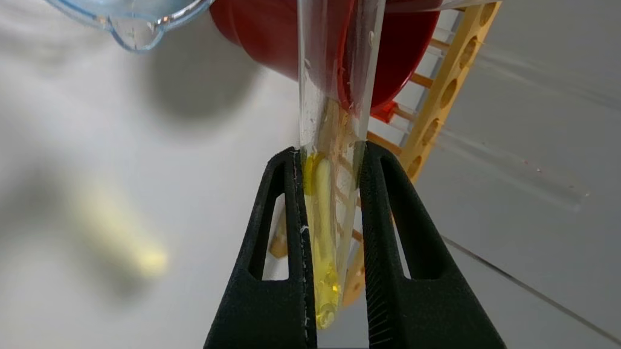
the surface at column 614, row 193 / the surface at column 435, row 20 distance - 32.7 cm.
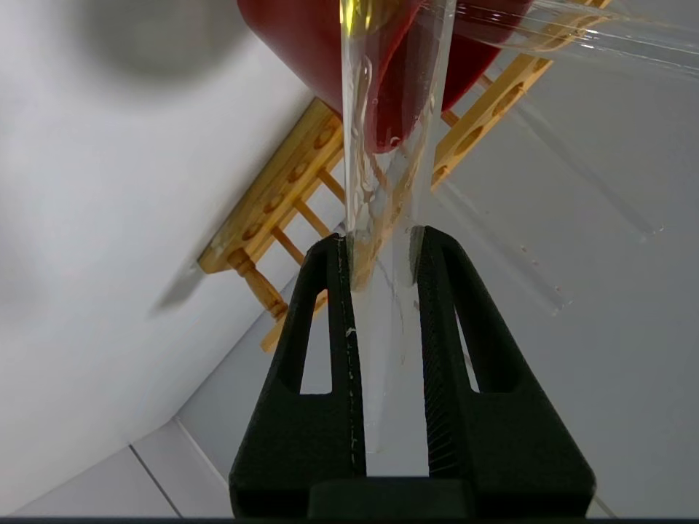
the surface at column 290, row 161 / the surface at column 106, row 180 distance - 12.1 cm.
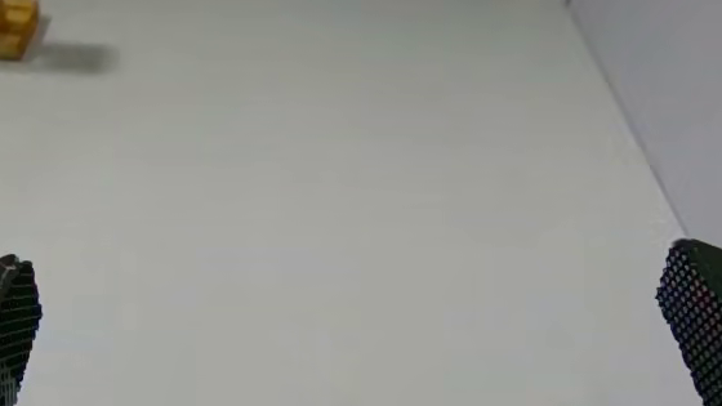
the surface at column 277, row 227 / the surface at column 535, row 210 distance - 14.8 cm.
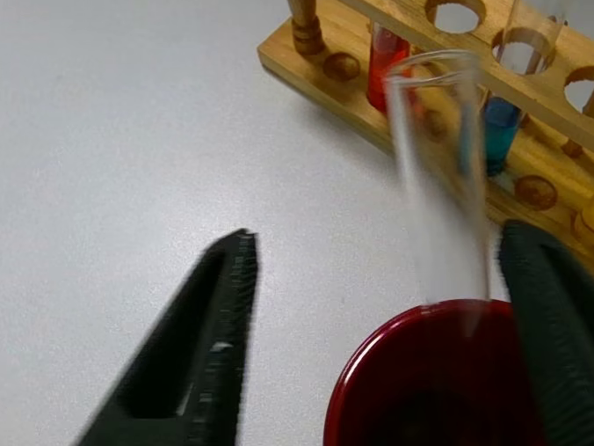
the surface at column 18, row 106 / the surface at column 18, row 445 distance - 18.0 cm.
